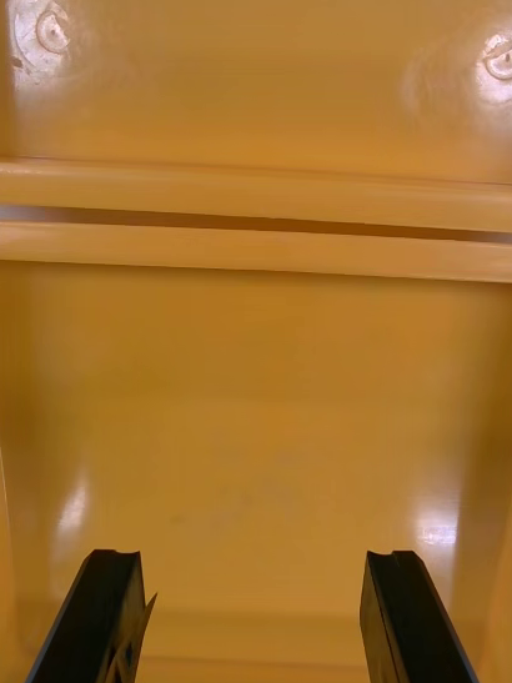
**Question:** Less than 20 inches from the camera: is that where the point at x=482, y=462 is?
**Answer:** Yep

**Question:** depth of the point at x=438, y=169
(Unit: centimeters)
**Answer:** 23.7

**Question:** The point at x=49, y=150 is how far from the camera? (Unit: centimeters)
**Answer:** 23.4

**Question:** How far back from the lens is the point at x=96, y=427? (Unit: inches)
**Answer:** 10.9

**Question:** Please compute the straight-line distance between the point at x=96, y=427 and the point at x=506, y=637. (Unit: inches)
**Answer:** 10.9

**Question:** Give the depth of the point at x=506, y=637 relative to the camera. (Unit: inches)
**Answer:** 11.9

